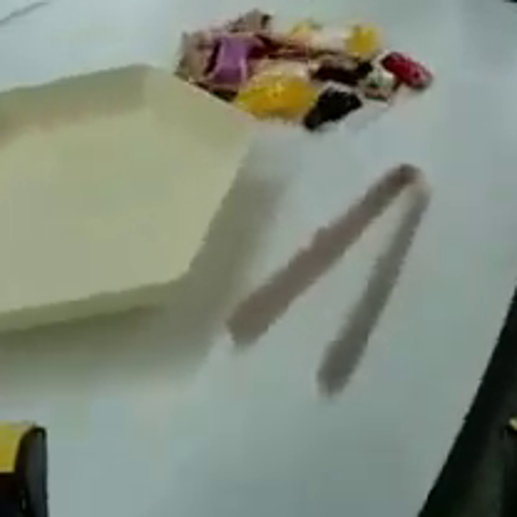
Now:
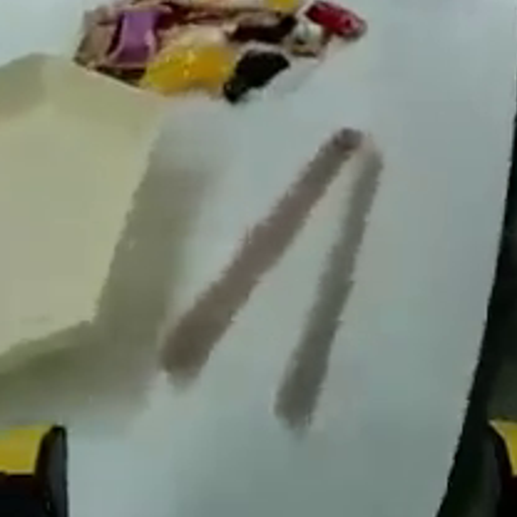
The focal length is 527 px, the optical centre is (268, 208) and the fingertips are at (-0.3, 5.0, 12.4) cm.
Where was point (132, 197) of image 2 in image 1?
[224, 195]
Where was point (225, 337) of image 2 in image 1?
[283, 315]
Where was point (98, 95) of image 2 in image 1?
[195, 107]
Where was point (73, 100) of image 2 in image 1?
[171, 109]
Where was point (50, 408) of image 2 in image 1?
[123, 354]
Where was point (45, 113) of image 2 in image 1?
[146, 116]
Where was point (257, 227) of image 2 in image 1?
[319, 233]
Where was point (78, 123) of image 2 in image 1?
[175, 128]
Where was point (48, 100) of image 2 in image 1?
[148, 106]
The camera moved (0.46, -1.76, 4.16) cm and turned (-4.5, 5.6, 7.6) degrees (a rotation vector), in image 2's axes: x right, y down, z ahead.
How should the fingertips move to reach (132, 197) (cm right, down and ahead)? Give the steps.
Match in image 1: (224, 195)
Lens distortion: small
With the camera's turn undone = (224, 195) rotated by (4.5, -5.6, -7.6) degrees = (167, 163)
Parallax in x = 167 − 132 = 35 px
Pixels from centre = 167 − 268 = -101 px
Depth = (focal length × move right − pixels from centre × move ahead) / parallax = (527 × 0.46 − (-101) × 4.16) / 35 = (242.42 − (-420.16)) / 35 = 662.58 / 35 = 18.9 cm
Right of the camera = (x − centre x) × depth / focal length = (132 − 268) × 18.9 / 527 = -4.9 cm
Down from the camera = (y − centre y) × depth / focal length = (197 − 208) × 18.9 / 527 = -0.4 cm
Offset = (right, down, depth) − fingertips = (-4.9, -0.4, 18.9) − (-0.3, 5.0, 12.4) = (-4.6, -5.4, 6.5) cm
Would the fingertips close on that exact spot? no
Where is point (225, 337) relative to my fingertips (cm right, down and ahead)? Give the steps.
Match in image 1: (283, 315)
Lens distortion: small
With the camera's turn undone = (283, 315) rotated by (4.5, -5.6, -7.6) degrees = (243, 273)
Parallax in y = 273 − 337 = -64 px
Pixels from centre = 273 − 208 = 65 px
Depth = (focal length × move down − pixels from centre × move ahead) / parallax = (527 × (-1.76) − 65 × 4.16) / (-64) = (-927.52 − 270.4) / (-64) = -1197.92 / (-64) = 18.7 cm
Right of the camera = (x − centre x) × depth / focal length = (225 − 268) × 18.7 / 527 = -1.5 cm
Down from the camera = (y − centre y) × depth / focal length = (337 − 208) × 18.7 / 527 = 4.6 cm
Offset = (right, down, depth) − fingertips = (-1.5, 4.6, 18.7) − (-0.3, 5.0, 12.4) = (-1.2, -0.4, 6.3) cm
Would the fingertips close on that exact spot? no
